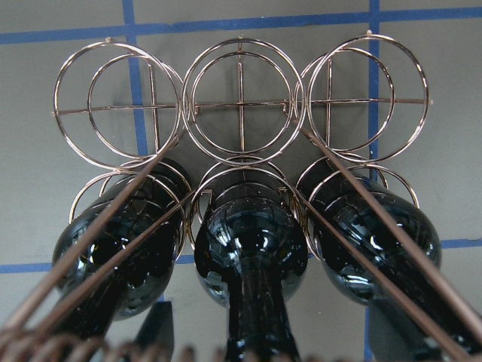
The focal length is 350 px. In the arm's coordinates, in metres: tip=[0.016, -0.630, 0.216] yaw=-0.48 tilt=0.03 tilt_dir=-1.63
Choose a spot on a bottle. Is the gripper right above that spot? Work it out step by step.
Bottle: pixel (250, 250)
Where the gripper would land: (251, 206)
Gap right in the image ≈ -0.007 m
Gap up in the image ≈ 0.016 m, ignoring height (the point only appears below the landing spot because of the viewpoint)
Image right, in the arm's axes = (cos(yaw), sin(yaw)) = (cos(-0.48), sin(-0.48)) = (0.887, -0.462)
Image up, in the arm's axes = (-sin(yaw), cos(yaw)) = (0.462, 0.887)
Move = gap right × image right + gap up × image up = -0.007 × (0.887, -0.462) + 0.016 × (0.462, 0.887) = (0.001, 0.017) m
New position = tip + move = (0.016, -0.630) + (0.001, 0.017) = (0.017, -0.613) m
Length of the move = √(0.001² + 0.017²) = 0.017 m
Lined up (within 0.02 m)? 0.017 < 0.02, so yes
